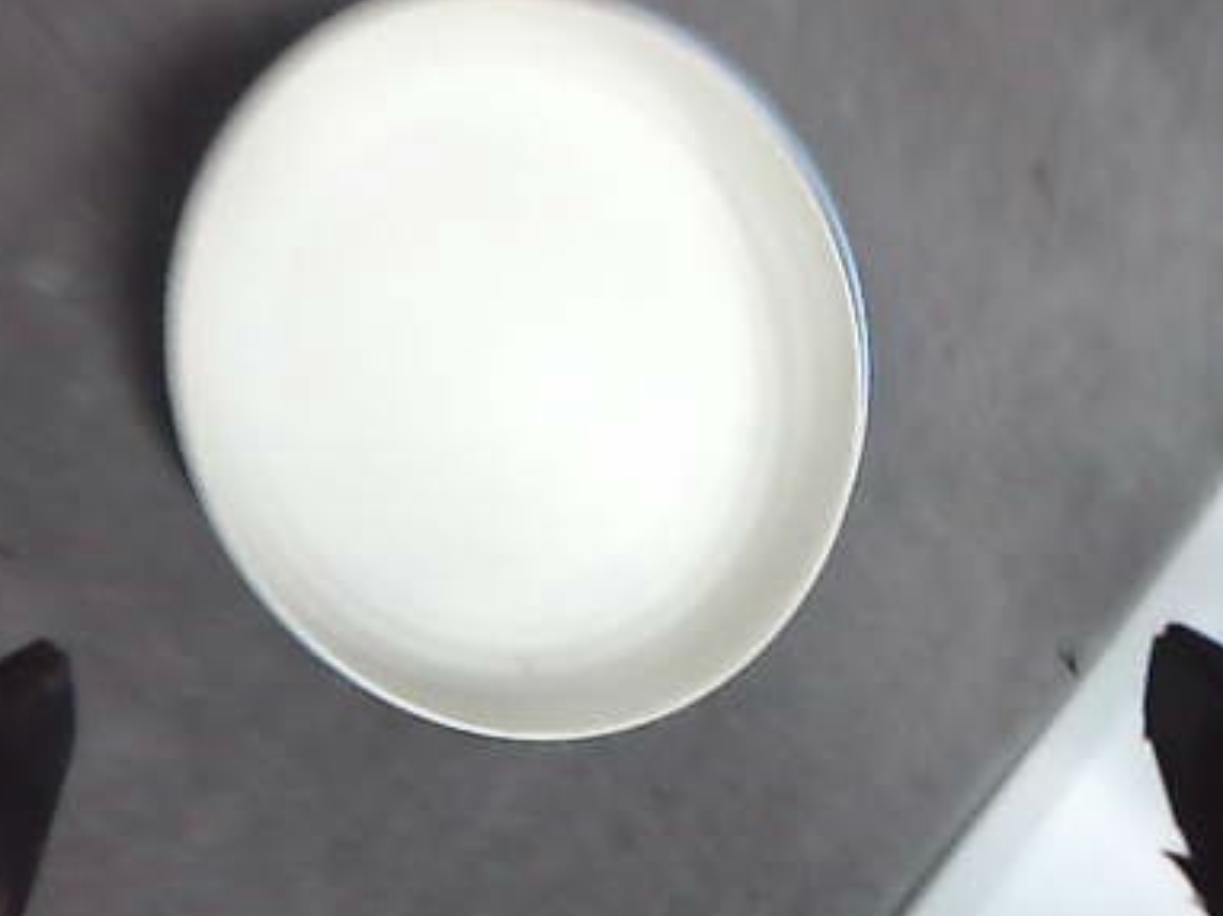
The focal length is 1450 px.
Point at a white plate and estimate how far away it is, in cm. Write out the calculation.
Pixel: (517, 353)
Edges: (414, 710), (617, 2)
Apparent size = √((617 - 414)² + (710 - 2)²) = 737 px
Actual size ≈ 20.5 cm
Depth = focal length · actual size / apparent size = 1450 · 20.5 / 737 = 40.3 cm
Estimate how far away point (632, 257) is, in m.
0.429
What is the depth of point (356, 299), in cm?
39.5
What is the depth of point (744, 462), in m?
0.431
